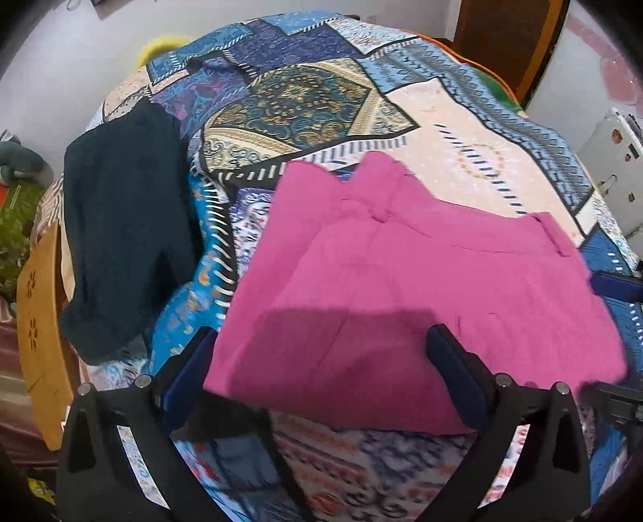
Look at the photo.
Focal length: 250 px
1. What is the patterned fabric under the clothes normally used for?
It is normally used to cover a bed.
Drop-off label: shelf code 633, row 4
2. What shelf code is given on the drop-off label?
Shelf code 633
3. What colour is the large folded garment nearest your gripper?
It is bright pink.
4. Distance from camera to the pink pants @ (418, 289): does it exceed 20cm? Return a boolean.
False
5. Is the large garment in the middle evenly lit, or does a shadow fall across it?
A shadow falls across its lower part.
